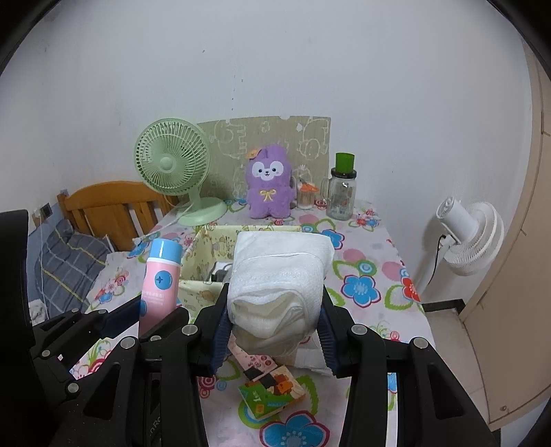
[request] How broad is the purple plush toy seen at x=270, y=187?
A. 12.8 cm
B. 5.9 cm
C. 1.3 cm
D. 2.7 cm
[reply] A.
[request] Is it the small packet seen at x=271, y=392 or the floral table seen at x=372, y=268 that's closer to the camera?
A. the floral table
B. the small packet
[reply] B.
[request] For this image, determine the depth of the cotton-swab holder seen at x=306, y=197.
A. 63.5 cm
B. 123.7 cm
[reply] A.
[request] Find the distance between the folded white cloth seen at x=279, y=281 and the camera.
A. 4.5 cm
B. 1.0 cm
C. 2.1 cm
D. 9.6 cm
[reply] D.
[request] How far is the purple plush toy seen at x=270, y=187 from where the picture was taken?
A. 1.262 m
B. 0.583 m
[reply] B.
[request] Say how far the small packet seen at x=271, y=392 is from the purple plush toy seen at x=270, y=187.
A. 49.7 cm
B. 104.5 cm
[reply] A.
